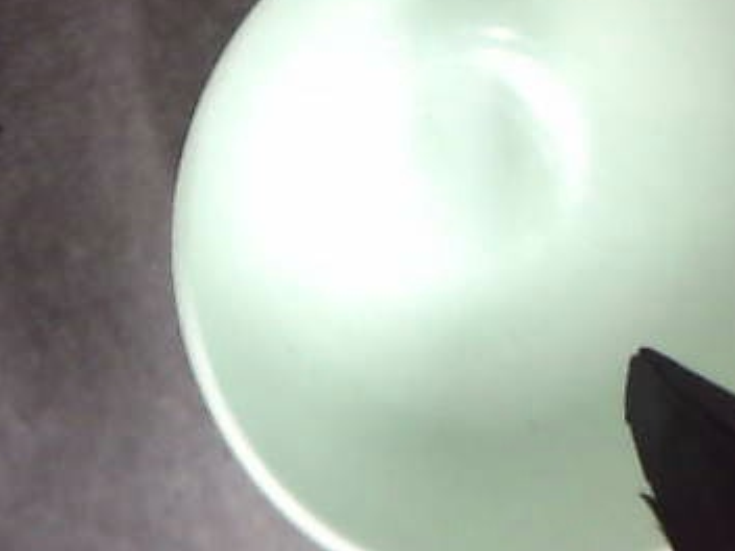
(1) Which way is the green bowl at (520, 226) from the fingertips, left or right, and how far?
Solution: right 6 cm
(2) How far away along the pointing direction is the green bowl from the gripper fingertips?
Solution: 11 cm
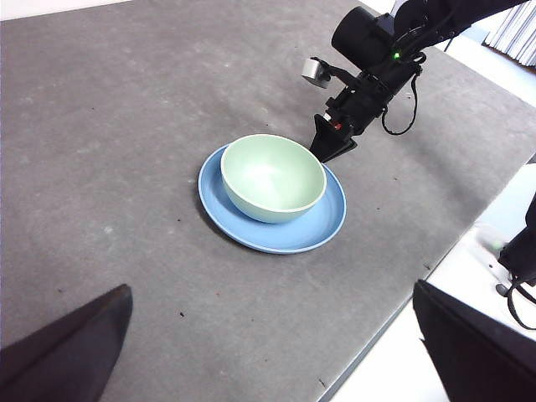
(3) How far away along the pointing direction is the bowl at (273, 177) from the gripper fingertips?
Solution: 42 cm
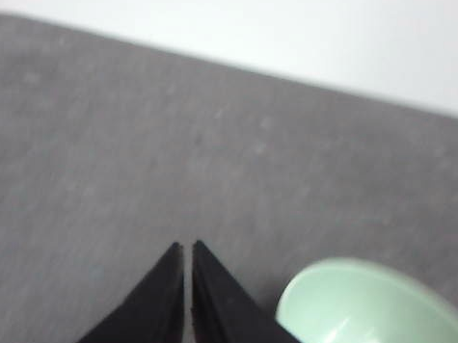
(4) How far away along the pointing direction is the green bowl at (379, 323) from the gripper fingertips?
Solution: 14 cm
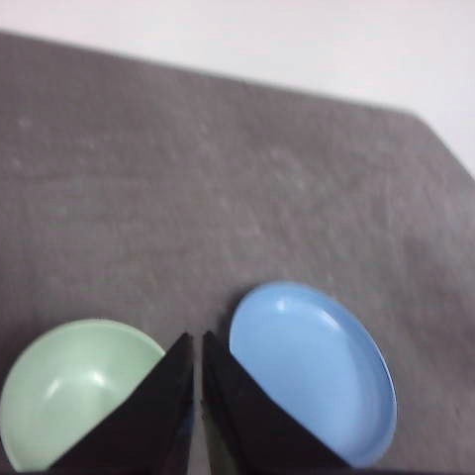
(5) How far away along the pointing direction is the green bowl at (72, 388) from the gripper fingertips?
Solution: 21 cm
